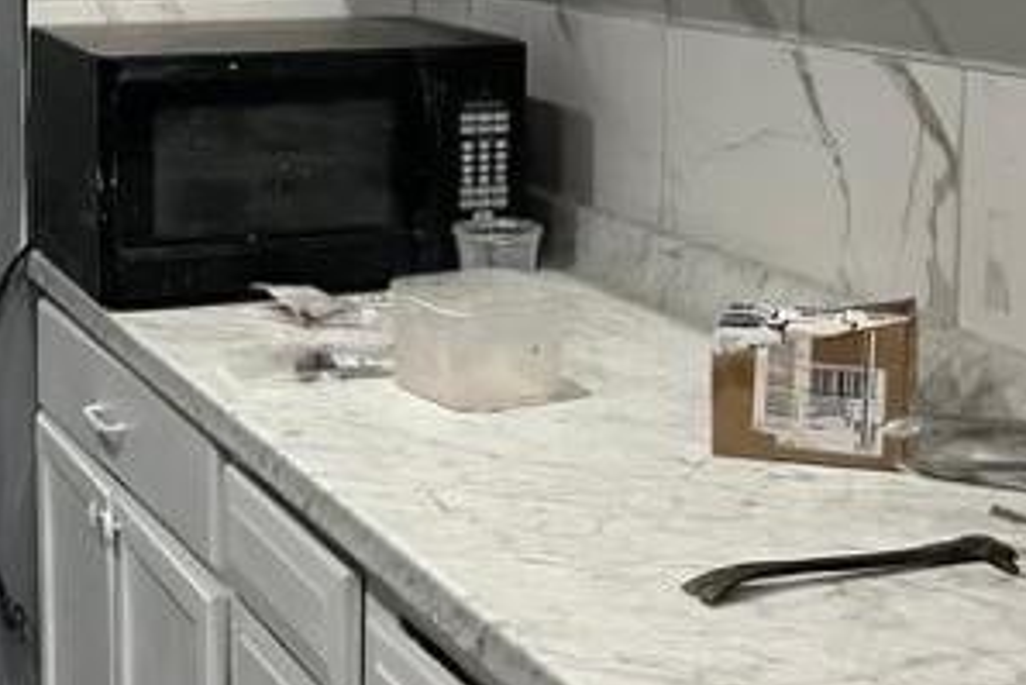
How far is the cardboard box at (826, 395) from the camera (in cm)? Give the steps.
Endpoints: (709, 385), (917, 385)
Actual span ≈ 17.7 cm
Span in the image = 917 − 709 = 208 px
Focal length ≈ 2010 px
Depth = focal length × actual span / span in the image = 2010 × 17.7 / 208 = 171.0 cm
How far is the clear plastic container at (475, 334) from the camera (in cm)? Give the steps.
Endpoints: (387, 340), (561, 340)
Actual span ≈ 16.9 cm
Span in the image = 561 − 387 = 174 px
Depth = focal length × actual span / span in the image = 2010 × 16.9 / 174 = 195.2 cm
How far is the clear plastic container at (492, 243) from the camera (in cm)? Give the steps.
Endpoints: (454, 242), (542, 244)
Actual span ≈ 10.6 cm
Span in the image = √((542 − 454)² + (244 − 242)²) = 88 px
Depth = focal length × actual span / span in the image = 2010 × 10.6 / 88 = 242.1 cm
